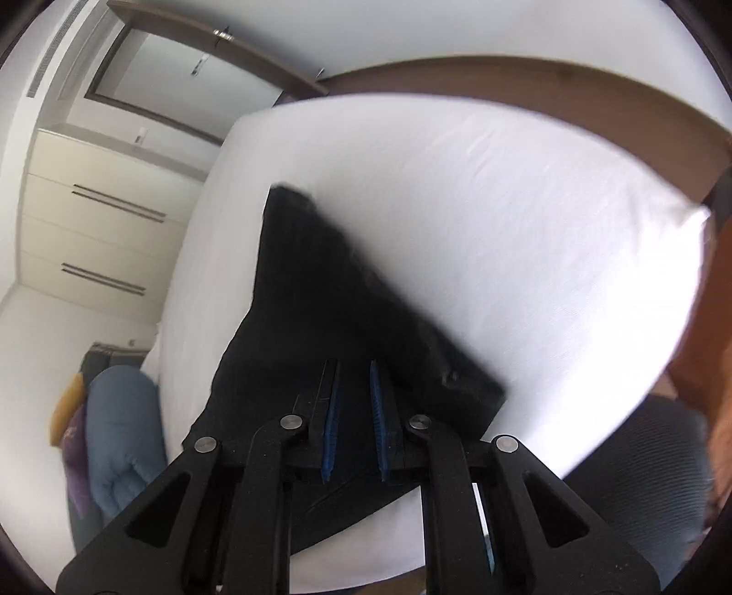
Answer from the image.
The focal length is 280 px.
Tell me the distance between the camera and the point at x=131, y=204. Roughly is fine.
1.8 meters
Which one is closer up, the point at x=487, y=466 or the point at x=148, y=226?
the point at x=487, y=466
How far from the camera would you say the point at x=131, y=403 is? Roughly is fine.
0.9 meters
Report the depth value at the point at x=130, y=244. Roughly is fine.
2.0 meters
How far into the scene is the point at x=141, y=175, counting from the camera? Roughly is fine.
1.8 meters
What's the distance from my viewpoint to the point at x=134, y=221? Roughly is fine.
1.9 meters
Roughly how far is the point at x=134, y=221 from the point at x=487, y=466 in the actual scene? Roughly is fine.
3.0 meters
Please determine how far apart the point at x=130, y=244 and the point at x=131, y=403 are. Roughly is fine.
2.0 meters
